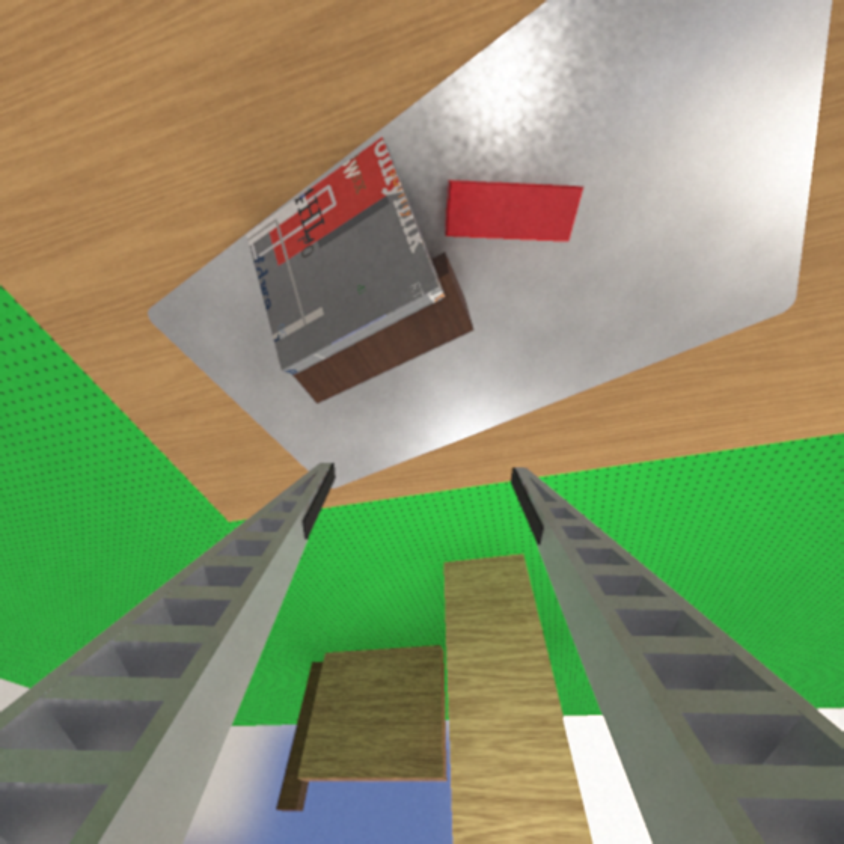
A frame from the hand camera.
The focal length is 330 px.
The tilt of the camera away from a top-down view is 37°.
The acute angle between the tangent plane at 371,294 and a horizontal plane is 45°.
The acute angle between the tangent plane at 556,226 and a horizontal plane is 0°.
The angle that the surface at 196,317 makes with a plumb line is 90°.
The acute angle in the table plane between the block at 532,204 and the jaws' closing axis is 1°.
